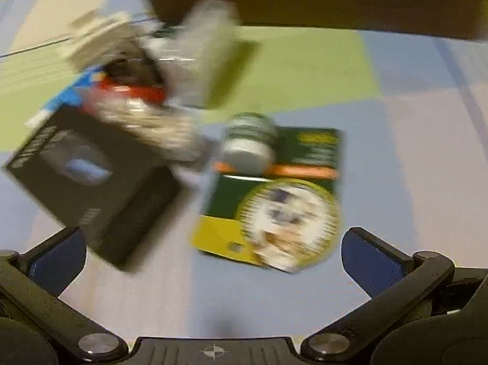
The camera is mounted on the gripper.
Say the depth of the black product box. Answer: About 0.257 meters.
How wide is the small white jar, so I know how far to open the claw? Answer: About 0.035 meters.
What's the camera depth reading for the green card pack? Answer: About 0.266 meters.
